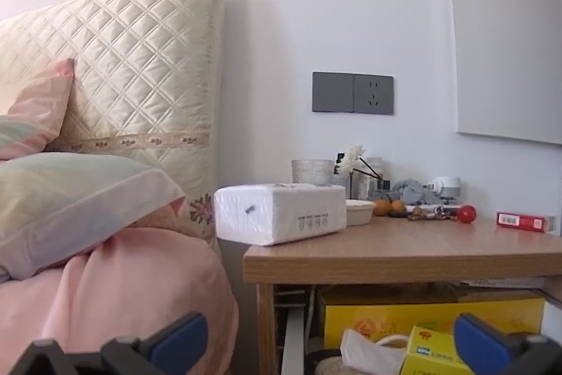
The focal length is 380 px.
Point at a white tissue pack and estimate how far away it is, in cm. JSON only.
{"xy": [279, 214], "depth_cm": 36.2}
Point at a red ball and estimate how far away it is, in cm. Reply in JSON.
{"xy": [466, 214], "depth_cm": 57.4}
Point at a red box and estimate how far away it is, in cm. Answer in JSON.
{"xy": [526, 221], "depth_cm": 50.2}
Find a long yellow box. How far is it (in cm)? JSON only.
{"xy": [430, 317], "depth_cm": 37.6}
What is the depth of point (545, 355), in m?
0.08
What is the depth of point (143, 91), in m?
0.57
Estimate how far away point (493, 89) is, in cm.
75.8
